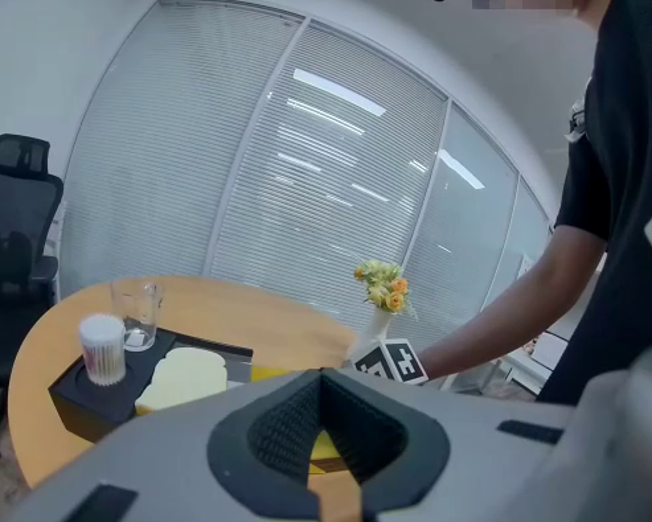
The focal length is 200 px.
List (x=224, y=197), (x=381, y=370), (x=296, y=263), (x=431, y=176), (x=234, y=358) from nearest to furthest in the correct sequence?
(x=381, y=370) < (x=234, y=358) < (x=224, y=197) < (x=296, y=263) < (x=431, y=176)

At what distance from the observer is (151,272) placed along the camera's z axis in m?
0.851

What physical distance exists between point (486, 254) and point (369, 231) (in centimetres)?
118.2

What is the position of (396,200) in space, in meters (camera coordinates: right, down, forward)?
(0.427, -0.370, 1.160)

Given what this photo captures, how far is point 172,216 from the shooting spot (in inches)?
33.07

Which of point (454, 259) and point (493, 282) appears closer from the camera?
point (454, 259)

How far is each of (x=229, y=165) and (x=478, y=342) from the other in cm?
112.2

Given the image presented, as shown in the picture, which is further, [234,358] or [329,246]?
[329,246]

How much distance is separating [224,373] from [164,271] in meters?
0.941

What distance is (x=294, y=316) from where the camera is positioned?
77.7 centimetres

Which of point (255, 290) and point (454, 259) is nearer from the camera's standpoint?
point (255, 290)

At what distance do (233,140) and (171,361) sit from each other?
1017 millimetres

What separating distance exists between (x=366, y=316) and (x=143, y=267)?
1.359 metres

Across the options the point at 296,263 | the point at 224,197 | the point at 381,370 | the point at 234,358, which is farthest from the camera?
the point at 296,263

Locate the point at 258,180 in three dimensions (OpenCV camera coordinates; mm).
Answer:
(-338, -412, 939)

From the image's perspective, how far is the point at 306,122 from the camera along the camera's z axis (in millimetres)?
941

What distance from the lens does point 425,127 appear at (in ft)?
3.703

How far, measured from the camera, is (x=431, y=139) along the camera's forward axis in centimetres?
115.4

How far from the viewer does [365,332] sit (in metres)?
0.524

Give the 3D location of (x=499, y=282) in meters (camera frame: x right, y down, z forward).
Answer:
(1.702, 0.199, 1.626)

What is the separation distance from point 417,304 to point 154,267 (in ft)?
5.492

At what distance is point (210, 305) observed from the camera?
1.966 ft

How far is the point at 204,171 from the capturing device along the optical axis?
2.783 feet
